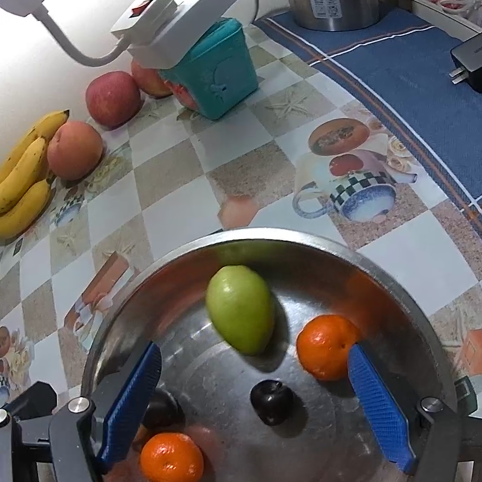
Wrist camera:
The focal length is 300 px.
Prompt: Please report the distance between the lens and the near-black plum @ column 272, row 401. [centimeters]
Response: 15.2 cm.

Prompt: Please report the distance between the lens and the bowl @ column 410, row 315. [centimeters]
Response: 13.7 cm.

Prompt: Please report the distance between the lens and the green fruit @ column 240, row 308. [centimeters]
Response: 16.8 cm.

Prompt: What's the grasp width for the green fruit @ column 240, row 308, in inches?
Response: 2.0 in.

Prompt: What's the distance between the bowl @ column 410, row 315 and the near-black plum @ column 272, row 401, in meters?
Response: 0.086 m.

